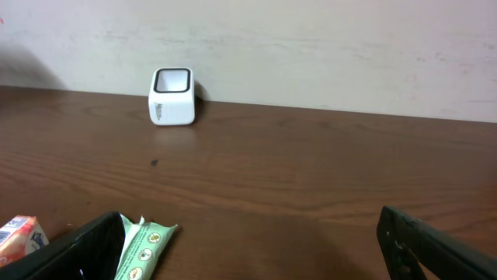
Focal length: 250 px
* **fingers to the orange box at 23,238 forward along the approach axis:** 9.4 cm.
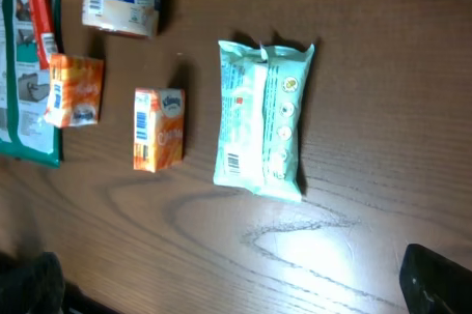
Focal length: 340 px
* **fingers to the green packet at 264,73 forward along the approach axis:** 19.7 cm.
